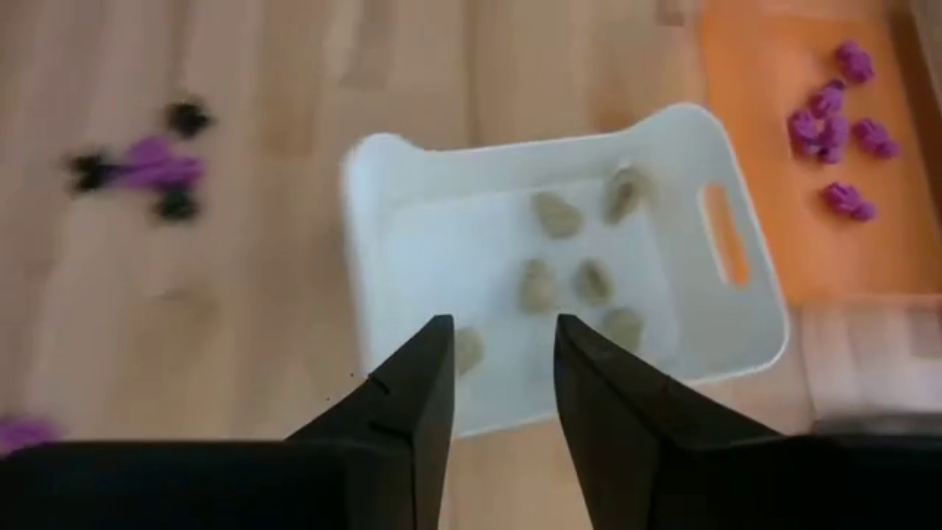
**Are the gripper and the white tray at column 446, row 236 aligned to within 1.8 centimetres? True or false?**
False

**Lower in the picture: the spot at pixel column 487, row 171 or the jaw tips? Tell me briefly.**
The jaw tips are lower in the picture.

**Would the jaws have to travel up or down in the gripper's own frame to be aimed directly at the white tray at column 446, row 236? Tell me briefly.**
It's down.

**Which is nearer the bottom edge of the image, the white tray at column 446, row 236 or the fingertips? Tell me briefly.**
The fingertips are closer to the bottom edge than the white tray at column 446, row 236.

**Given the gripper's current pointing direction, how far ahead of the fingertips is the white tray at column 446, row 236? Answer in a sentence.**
Along where the gripper points, the separation between its tips and the white tray at column 446, row 236 is 7.2 inches.

